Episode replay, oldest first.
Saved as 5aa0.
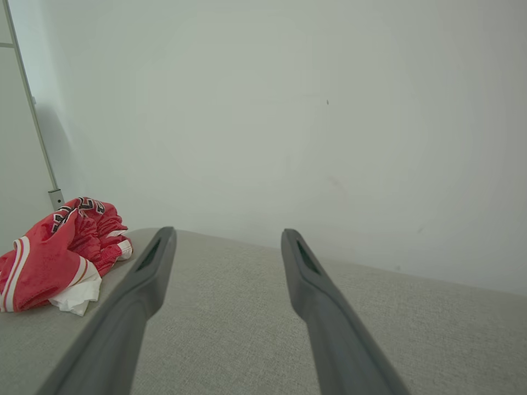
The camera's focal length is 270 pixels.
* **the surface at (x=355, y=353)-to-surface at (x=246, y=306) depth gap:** 9.4 inches
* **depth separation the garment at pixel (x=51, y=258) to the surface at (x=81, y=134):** 26.5 inches
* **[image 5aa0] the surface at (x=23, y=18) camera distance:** 37.0 inches
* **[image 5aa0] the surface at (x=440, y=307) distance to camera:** 11.5 inches
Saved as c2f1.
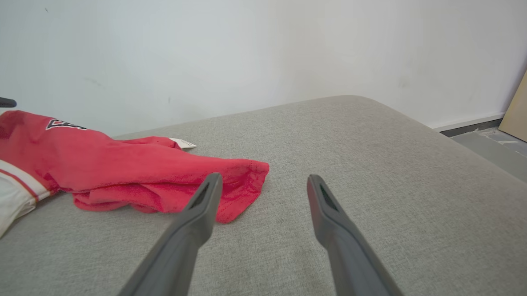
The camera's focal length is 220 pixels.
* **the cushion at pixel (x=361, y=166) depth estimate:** 9.8 inches
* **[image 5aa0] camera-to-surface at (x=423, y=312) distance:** 11.2 inches
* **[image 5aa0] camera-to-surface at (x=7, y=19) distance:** 31.7 inches
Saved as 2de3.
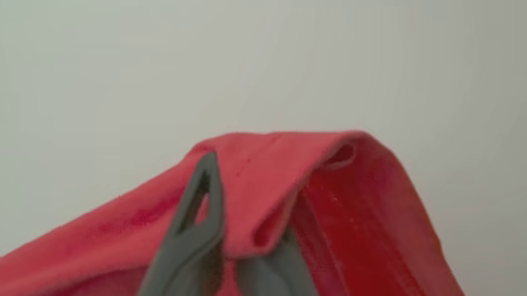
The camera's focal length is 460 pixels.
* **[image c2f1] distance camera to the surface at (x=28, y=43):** 19.2 inches
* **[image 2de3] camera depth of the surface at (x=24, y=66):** 17.9 inches
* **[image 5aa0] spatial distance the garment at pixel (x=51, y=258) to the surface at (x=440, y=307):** 18.0 inches
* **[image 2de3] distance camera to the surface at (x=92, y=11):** 15.1 inches
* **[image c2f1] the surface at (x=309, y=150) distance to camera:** 11.1 inches
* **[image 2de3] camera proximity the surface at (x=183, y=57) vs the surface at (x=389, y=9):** the surface at (x=389, y=9)
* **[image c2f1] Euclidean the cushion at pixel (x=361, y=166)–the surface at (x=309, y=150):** 2.6 inches
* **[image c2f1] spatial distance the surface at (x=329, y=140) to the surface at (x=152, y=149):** 8.6 inches
